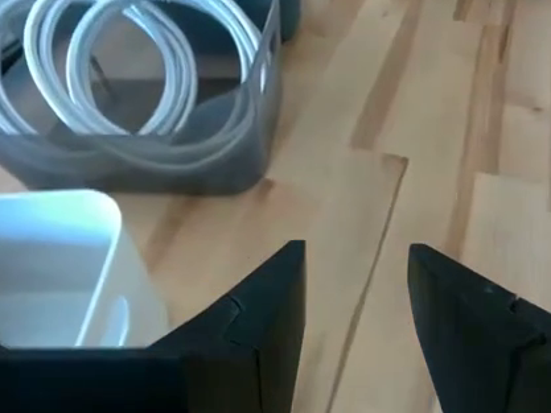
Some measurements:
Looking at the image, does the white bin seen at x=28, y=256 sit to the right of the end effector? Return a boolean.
False
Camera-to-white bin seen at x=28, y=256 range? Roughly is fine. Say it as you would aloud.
Twenty-one centimetres.
